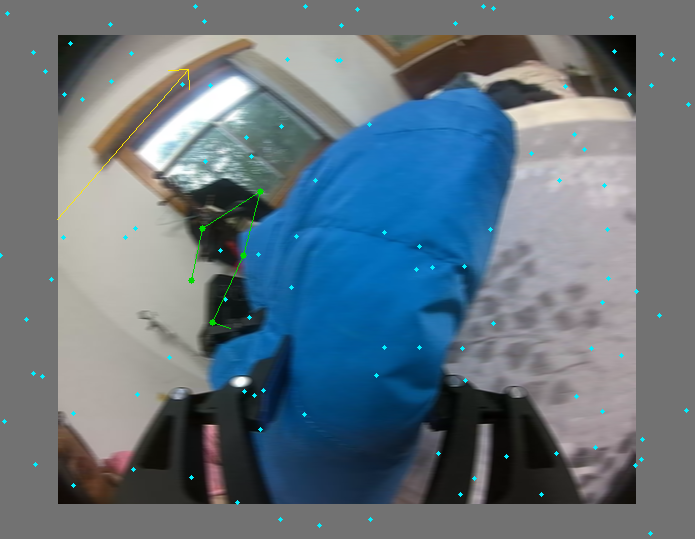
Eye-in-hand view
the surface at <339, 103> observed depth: 1.812 metres
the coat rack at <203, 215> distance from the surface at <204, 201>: 0.109 metres
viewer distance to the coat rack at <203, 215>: 1.101 metres
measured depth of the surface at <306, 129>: 1.867 metres
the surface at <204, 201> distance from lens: 1.120 metres
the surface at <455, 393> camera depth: 0.067 metres
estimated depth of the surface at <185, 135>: 1.218 metres
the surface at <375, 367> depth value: 0.066 metres
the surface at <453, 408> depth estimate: 0.062 metres
